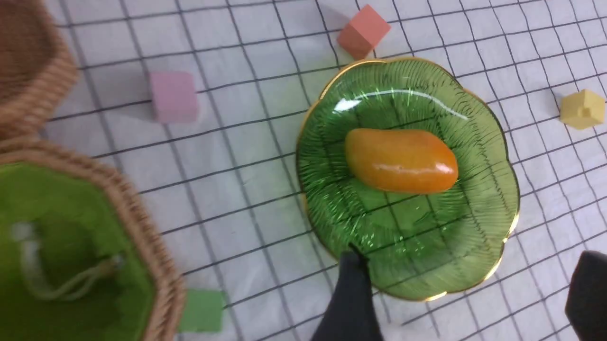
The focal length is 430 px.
(1) Pick the nearer of the surface at column 556, row 291 and the mango at column 400, row 160.
Solution: The mango at column 400, row 160.
(2) Is the separation between the surface at column 117, row 25 and the camera under 30 inches? Write 1 for yes and 0 for no.
Solution: 1
(3) Say which is more distant from the camera: the surface at column 440, row 188 or the surface at column 13, row 18.
Solution: The surface at column 440, row 188.
(4) Which is at a greater distance from the camera, the surface at column 113, row 219 or the surface at column 208, row 20?
Solution: The surface at column 208, row 20.
(5) For the log: distance between the surface at column 13, row 18 and the mango at column 400, row 160 (inches)?
Solution: About 12.6 inches.
